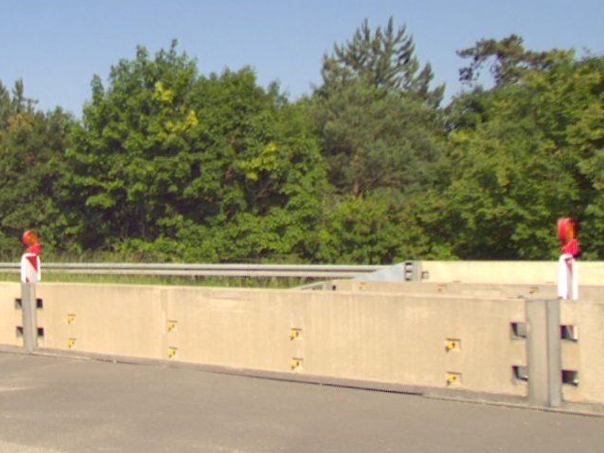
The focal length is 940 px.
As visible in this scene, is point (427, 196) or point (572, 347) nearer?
point (572, 347)

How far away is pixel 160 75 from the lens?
33602mm

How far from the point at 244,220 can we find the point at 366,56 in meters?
19.9

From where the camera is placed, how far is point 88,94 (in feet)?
110

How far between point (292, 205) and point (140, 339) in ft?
72.2

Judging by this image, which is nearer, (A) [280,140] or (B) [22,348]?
(B) [22,348]

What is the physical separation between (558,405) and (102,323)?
477cm

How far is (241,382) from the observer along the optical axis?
9324 millimetres

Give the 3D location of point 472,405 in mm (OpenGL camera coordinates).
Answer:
(1314, -1415, -8221)

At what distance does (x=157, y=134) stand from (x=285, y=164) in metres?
4.31

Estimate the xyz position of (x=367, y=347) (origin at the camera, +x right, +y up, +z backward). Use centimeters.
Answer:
(56, -106, -895)

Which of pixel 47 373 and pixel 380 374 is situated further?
pixel 47 373

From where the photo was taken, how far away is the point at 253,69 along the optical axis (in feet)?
120

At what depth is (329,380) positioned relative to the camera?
915 centimetres

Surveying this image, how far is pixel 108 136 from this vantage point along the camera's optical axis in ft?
105

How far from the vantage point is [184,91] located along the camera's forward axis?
3395 centimetres

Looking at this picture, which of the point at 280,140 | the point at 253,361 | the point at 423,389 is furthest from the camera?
the point at 280,140

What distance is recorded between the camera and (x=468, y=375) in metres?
8.55

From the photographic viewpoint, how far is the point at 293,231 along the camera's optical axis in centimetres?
3191

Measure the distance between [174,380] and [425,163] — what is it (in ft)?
87.7

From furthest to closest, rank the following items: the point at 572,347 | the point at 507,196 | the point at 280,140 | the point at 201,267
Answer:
1. the point at 280,140
2. the point at 507,196
3. the point at 201,267
4. the point at 572,347

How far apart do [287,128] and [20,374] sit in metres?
24.0

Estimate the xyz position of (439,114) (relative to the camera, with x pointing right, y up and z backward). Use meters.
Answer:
(6.27, 5.27, -48.68)
